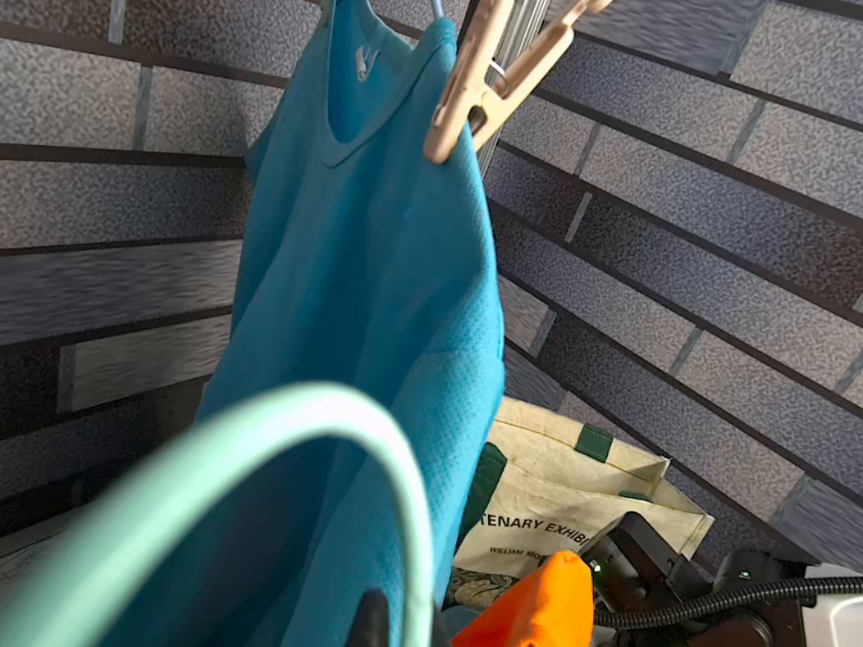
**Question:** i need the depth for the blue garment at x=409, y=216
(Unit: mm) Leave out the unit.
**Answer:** 206

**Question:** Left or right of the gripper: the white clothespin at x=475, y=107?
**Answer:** right

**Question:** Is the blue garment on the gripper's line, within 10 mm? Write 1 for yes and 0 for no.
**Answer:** 0

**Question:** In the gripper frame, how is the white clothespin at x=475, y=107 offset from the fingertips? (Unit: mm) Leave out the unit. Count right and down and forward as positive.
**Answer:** [29, -57, 131]

